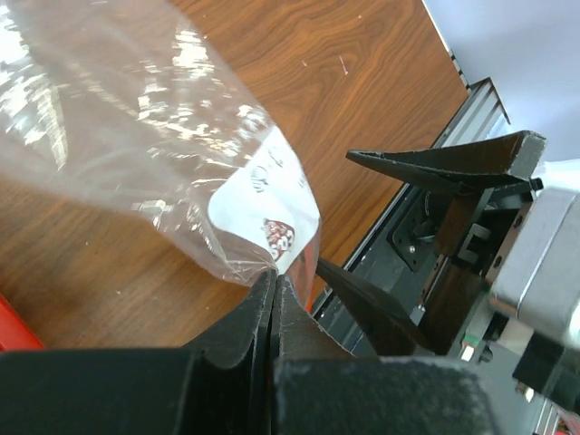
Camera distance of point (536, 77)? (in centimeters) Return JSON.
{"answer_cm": 58.1}
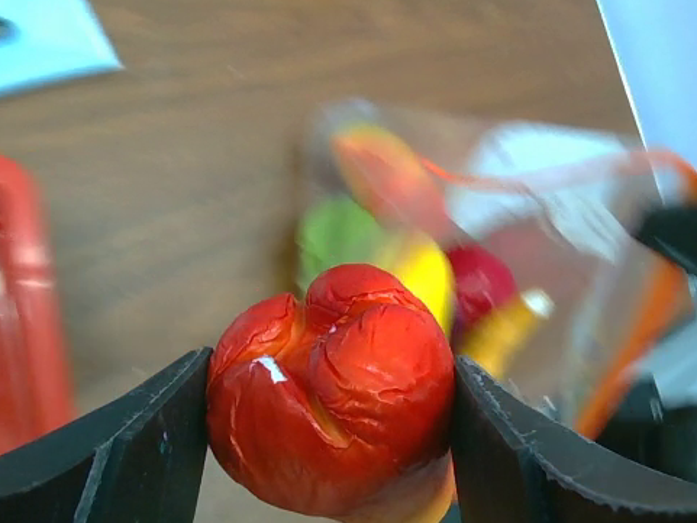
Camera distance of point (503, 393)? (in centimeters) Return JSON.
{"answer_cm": 10.7}
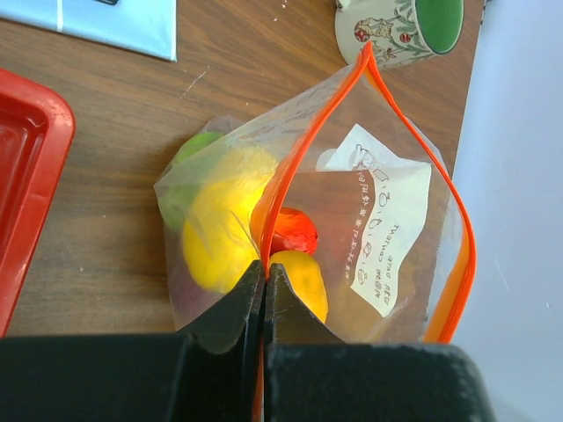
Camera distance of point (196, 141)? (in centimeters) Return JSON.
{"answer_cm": 27.0}
